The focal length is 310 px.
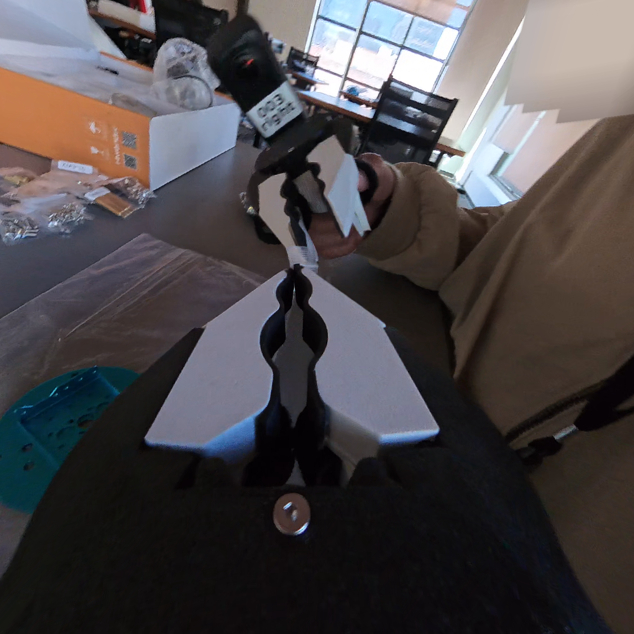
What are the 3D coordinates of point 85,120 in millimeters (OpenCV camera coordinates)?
(-264, -224, 321)

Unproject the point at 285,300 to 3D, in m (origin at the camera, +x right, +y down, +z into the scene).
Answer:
(-0.013, -0.007, 0.119)

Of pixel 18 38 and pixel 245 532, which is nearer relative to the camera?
pixel 245 532

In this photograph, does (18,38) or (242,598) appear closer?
(242,598)

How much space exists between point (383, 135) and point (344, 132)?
2.155 meters

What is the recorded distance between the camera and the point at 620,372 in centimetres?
20.1

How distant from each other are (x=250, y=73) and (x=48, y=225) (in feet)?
0.731

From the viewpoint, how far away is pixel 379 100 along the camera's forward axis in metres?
1.888

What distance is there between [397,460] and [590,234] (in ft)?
0.922

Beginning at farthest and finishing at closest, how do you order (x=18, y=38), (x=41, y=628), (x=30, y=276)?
(x=18, y=38) > (x=30, y=276) > (x=41, y=628)

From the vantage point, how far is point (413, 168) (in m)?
0.332

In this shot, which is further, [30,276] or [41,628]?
[30,276]

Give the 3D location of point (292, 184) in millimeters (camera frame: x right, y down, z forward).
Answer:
(-19, -100, 224)

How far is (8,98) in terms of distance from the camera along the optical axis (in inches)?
12.34

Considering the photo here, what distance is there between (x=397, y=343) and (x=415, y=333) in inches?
9.94

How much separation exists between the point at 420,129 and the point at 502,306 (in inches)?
82.08

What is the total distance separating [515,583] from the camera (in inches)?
1.85

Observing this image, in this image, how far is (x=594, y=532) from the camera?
196mm

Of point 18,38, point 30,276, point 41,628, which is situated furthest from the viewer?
point 18,38

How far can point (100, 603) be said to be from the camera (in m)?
0.041

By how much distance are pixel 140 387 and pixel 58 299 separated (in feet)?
0.670

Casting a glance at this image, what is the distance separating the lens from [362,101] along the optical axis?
135.18 inches

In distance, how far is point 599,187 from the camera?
25.4 centimetres
